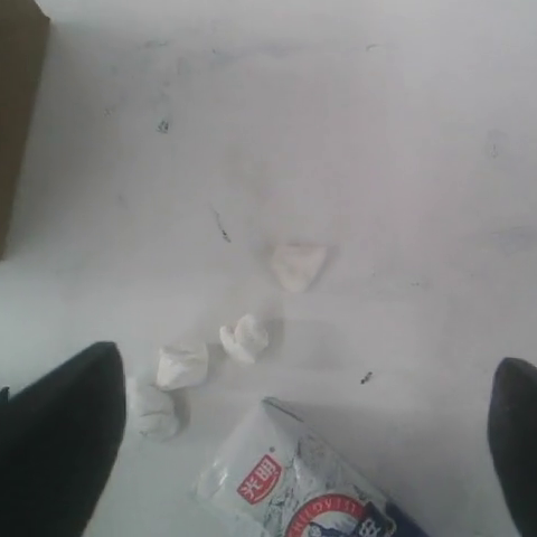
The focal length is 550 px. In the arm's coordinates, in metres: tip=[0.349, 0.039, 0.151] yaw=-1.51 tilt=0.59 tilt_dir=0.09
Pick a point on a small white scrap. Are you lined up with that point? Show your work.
Small white scrap: pixel (295, 263)
Spot straight below the gripper: (311, 382)
Offset right in the picture ≈ -0.009 m
Offset up in the picture ≈ 0.058 m
Picture right, in the arm's axes = (cos(yaw), sin(yaw)) = (cos(-1.51), sin(-1.51)) = (0.061, -0.998)
Picture up, in the arm's axes = (-sin(yaw), cos(yaw)) = (0.998, 0.061)
Move = offset right · picture right + offset up · picture up = -0.009 · (0.061, -0.998) + 0.058 · (0.998, 0.061) = (0.057, 0.013) m
Target = tip + move = (0.349, 0.039) + (0.057, 0.013) = (0.406, 0.052) m
Length of the move = √(0.057² + 0.013²) = 0.058 m
Lined up (within 0.02 m)? 0.058 ≥ 0.02, so no
